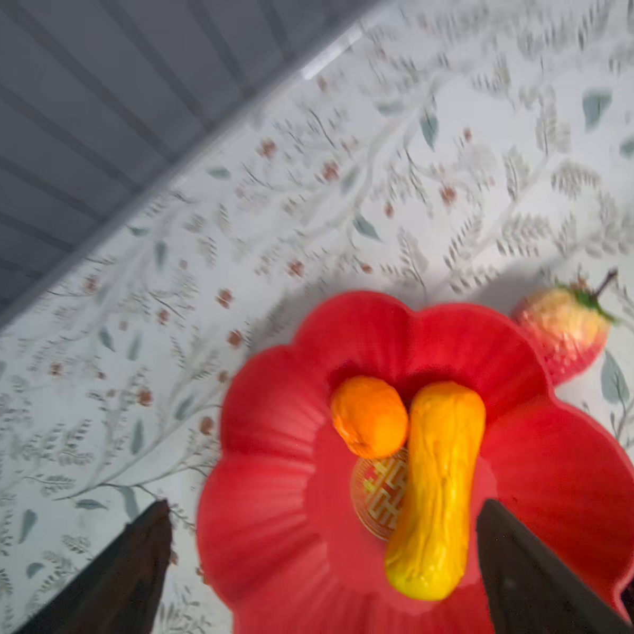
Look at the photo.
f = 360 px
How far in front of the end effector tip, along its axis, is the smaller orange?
The fingertips would draw level with the smaller orange after a forward move of 0.114m.

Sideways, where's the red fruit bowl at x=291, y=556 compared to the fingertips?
The sideways correction needed to align the end effector with the red fruit bowl is 0.020m to the left.

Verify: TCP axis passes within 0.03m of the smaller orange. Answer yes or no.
No.

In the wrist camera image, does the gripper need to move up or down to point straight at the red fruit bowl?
For the jaws to point directly at the red fruit bowl, the camera frame direction is down.

